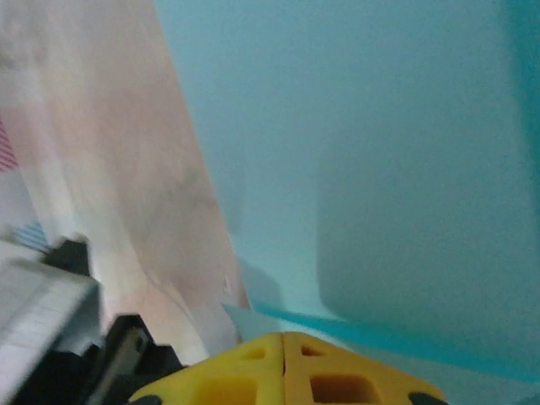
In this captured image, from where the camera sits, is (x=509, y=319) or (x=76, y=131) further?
(x=76, y=131)

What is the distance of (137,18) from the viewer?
14.7cm

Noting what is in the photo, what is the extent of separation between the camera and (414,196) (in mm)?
83

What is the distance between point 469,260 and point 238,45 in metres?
0.082

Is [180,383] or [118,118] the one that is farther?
[118,118]

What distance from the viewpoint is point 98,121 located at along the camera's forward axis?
0.724 ft

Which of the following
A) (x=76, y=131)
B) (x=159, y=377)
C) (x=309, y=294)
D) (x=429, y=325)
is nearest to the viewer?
(x=429, y=325)

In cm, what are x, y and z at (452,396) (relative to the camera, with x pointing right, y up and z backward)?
(4.4, -4.7, -9.1)

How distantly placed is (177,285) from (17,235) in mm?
508

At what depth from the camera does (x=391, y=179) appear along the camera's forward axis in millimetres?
86

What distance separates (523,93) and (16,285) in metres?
0.110

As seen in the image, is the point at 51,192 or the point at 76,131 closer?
the point at 76,131

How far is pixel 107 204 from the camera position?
26.0 cm

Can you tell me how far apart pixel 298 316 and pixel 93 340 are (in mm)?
66

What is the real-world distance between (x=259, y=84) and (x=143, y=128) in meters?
0.085

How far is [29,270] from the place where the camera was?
0.095 m

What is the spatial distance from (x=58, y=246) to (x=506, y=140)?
10.8 cm

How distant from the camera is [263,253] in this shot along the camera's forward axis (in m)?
0.135

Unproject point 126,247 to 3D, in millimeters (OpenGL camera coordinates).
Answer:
(-94, -30, -257)

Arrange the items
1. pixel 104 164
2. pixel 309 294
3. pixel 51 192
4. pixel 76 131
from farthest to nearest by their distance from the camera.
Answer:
pixel 51 192, pixel 76 131, pixel 104 164, pixel 309 294

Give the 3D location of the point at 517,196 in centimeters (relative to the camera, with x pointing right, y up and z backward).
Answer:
(4.3, 0.1, -6.6)

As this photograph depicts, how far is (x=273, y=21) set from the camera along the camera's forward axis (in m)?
0.097

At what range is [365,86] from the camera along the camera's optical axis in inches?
3.29
